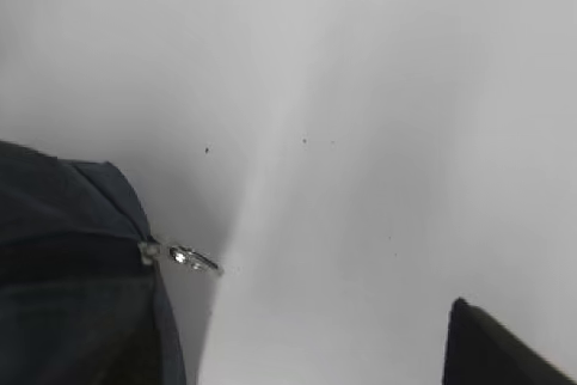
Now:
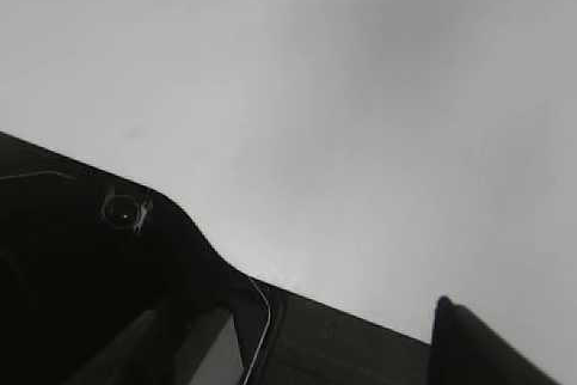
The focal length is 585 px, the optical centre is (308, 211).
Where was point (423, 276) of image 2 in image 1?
out of view
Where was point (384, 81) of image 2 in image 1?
out of view
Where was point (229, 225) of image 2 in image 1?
out of view
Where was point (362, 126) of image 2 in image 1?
out of view
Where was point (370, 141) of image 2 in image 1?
out of view
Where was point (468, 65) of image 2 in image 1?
out of view
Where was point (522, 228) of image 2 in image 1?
out of view
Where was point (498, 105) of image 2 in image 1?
out of view
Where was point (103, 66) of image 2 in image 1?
out of view
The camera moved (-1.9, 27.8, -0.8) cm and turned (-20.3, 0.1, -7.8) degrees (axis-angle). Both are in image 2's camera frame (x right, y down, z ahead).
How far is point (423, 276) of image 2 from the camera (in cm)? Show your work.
Match in image 1: out of view, so can't triangulate
Estimated depth ≈ 29.8 cm
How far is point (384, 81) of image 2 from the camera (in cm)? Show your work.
Match in image 1: out of view, so can't triangulate
Estimated depth ≈ 29.3 cm
